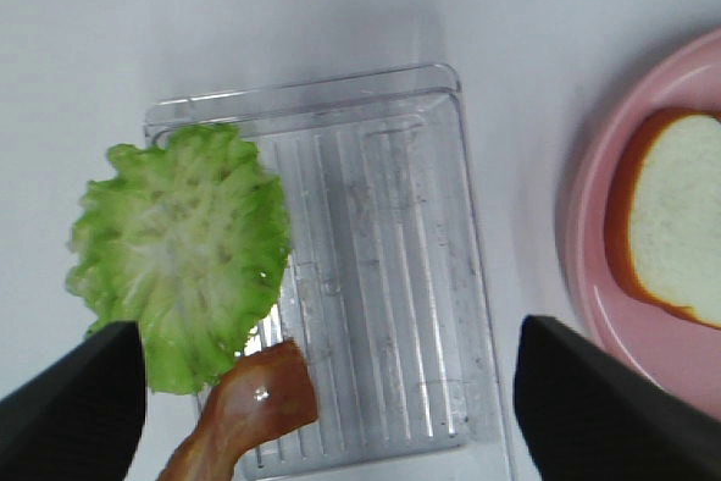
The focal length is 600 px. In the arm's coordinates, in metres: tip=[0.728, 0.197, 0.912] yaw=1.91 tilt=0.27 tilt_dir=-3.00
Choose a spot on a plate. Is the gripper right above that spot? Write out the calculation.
Plate: pixel (674, 350)
Where the gripper would land: (301, 231)
Error right in the picture: about 0.189 m
Error up in the picture: about -0.058 m
Picture right, in the arm's axes = (cos(yaw), sin(yaw)) = (cos(1.91), sin(1.91)) = (-0.333, 0.943)
Picture up, in the arm's axes = (-sin(yaw), cos(yaw)) = (-0.943, -0.333)
Move = error right * picture right + error up * picture up = 0.189 * (-0.333, 0.943) + (-0.058) * (-0.943, -0.333) = (-0.008, 0.198) m
Target = tip + move = (0.728, 0.197) + (-0.008, 0.198) = (0.720, 0.395) m
Distance to move = sqrt((-0.008)^2 + 0.198^2) = 0.198 m
Lined up (within 0.02 m)? 0.198 >= 0.02, so no
